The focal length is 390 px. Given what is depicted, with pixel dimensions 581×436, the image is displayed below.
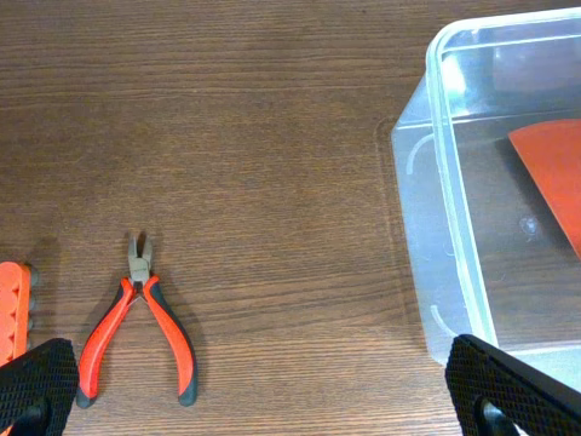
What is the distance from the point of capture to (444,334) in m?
0.254

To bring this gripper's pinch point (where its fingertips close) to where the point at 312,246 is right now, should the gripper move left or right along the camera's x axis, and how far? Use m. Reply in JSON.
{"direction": "right", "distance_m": 0.022}

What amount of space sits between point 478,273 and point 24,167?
29.2cm

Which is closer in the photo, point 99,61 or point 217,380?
point 217,380

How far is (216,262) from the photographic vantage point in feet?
0.861

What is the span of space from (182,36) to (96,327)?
0.218 meters

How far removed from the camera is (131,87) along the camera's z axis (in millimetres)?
283

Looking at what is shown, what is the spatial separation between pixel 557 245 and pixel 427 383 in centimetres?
13.0

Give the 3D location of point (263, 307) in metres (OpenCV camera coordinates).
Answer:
(-0.018, 0.059, 0.259)

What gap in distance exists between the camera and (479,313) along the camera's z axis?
0.532ft

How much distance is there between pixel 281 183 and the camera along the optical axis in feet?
0.903

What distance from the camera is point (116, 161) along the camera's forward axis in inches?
10.71

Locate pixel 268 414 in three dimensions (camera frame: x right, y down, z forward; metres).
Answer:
(-0.014, 0.124, 0.246)

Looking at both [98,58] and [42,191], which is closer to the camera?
[42,191]

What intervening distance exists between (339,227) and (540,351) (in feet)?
0.500

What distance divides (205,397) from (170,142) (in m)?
0.174

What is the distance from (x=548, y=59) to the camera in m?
0.216

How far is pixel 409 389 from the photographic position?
25.4 cm

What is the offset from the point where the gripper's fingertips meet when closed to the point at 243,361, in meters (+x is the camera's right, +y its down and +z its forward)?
(-0.023, 0.059, 0.157)

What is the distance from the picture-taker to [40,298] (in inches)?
9.90

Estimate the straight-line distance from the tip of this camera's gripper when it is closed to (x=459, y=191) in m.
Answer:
0.121

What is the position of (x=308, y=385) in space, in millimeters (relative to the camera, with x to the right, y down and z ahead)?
(11, 107, 251)

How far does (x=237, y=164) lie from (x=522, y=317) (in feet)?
0.710

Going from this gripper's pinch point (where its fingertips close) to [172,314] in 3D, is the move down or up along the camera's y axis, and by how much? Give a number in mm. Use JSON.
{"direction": "down", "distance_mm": 29}

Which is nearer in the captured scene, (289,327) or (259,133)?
(289,327)
